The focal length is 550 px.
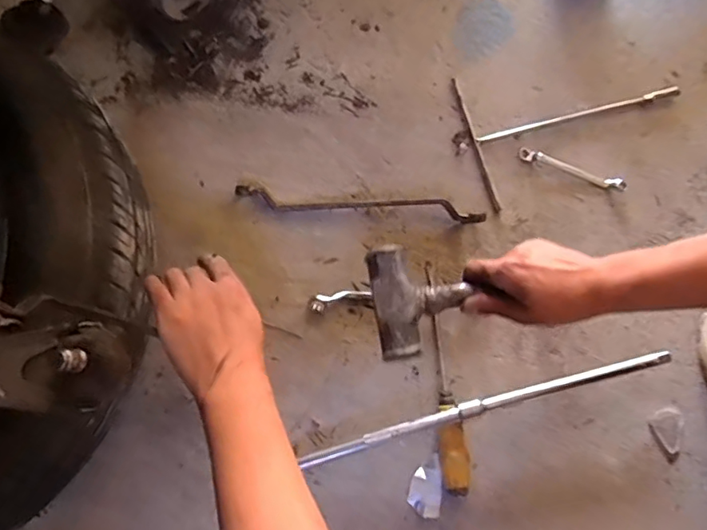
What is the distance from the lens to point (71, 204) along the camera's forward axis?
462mm

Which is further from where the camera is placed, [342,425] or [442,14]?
[442,14]

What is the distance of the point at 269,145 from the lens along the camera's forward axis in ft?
2.290

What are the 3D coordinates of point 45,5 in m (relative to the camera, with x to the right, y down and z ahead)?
(-0.224, -0.189, 0.389)

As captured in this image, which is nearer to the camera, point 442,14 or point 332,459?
point 332,459

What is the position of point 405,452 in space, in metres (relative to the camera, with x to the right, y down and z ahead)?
(0.058, 0.209, 0.613)

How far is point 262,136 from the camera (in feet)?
2.294

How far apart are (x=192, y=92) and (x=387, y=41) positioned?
0.271m

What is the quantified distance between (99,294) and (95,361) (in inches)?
5.78

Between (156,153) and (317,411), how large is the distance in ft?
1.226

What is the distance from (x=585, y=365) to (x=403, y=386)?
0.217 metres

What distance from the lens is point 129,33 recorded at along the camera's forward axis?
717mm

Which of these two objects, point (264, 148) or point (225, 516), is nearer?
point (225, 516)

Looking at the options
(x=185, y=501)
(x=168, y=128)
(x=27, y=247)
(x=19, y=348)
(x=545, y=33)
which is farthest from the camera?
(x=545, y=33)

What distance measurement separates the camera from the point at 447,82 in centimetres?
73.0

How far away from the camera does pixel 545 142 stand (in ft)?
2.345

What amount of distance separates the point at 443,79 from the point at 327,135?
0.176m

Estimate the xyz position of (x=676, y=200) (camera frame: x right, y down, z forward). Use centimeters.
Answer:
(41.4, -8.3, 71.8)

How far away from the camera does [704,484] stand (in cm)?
63.2

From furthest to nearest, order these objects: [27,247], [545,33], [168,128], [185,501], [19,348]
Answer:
1. [545,33]
2. [168,128]
3. [185,501]
4. [27,247]
5. [19,348]

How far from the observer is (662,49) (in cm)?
76.1

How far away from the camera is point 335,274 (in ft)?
2.171

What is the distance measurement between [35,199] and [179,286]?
14.3cm
